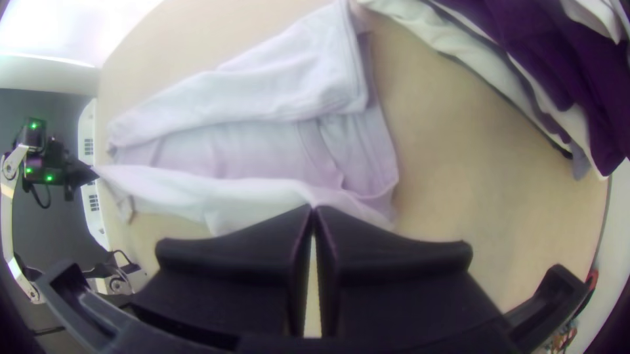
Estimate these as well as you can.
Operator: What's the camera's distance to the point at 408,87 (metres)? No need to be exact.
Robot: 0.20 metres.
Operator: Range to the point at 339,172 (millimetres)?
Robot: 208 millimetres.
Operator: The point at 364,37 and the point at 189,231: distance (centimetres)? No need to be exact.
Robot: 36 centimetres.
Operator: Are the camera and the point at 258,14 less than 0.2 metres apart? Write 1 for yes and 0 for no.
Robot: 0
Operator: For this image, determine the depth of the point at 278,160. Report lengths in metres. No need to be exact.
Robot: 0.24 metres.
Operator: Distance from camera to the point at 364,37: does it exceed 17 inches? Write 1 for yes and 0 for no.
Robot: 0
